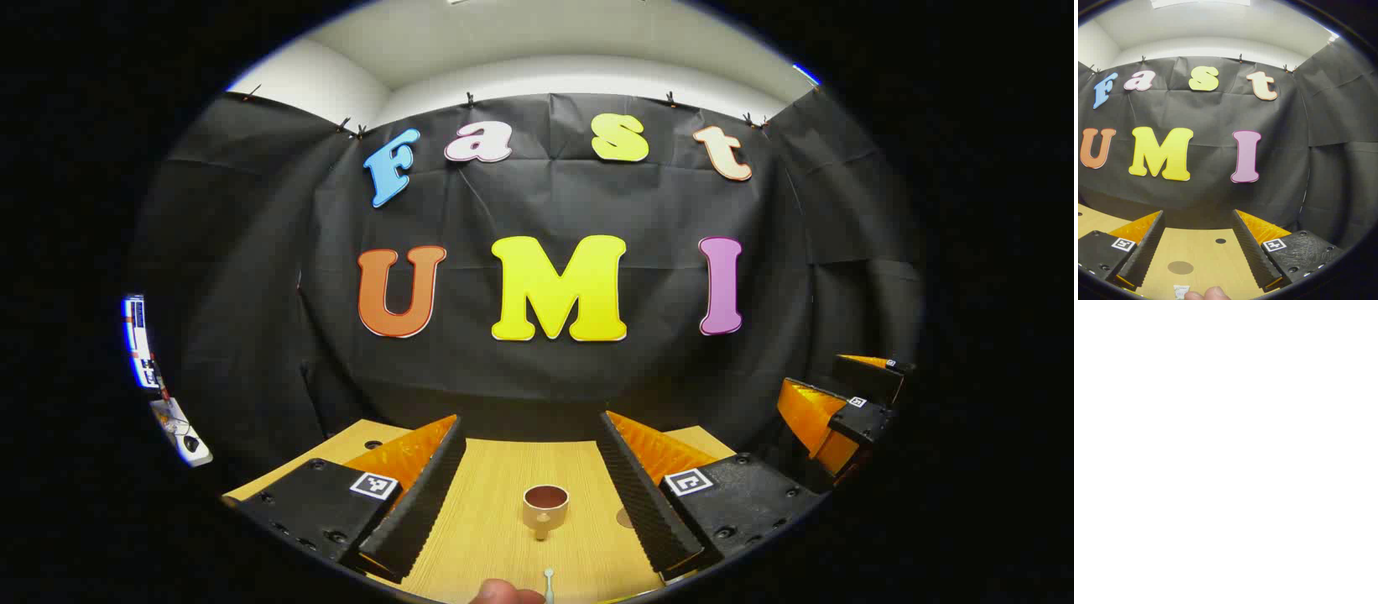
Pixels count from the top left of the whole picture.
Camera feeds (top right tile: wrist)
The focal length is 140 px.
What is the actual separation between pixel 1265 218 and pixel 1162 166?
682 mm

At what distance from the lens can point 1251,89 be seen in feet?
2.711

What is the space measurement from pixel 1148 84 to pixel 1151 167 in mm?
614

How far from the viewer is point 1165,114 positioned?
672 millimetres

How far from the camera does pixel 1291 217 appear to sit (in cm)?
69.0

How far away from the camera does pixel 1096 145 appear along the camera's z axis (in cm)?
50.3

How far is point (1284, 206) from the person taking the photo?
0.703 meters

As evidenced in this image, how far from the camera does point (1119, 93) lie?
0.607m

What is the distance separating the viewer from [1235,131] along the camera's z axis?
732 millimetres

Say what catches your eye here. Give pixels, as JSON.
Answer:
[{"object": "toothpaste", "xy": [1181, 291]}, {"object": "round dark coaster", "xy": [1180, 267]}]

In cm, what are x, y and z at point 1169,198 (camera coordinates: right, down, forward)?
(-28.6, 28.6, 59.2)

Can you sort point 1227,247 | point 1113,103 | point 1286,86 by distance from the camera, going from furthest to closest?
point 1286,86, point 1113,103, point 1227,247

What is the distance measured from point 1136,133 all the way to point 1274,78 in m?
1.089

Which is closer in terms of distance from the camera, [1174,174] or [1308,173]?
[1174,174]

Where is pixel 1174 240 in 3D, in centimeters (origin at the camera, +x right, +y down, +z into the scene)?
(-22.2, 48.3, 45.1)

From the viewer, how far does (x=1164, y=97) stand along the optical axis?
692mm

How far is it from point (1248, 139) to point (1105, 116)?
2.979ft

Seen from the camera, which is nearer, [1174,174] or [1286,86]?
[1174,174]
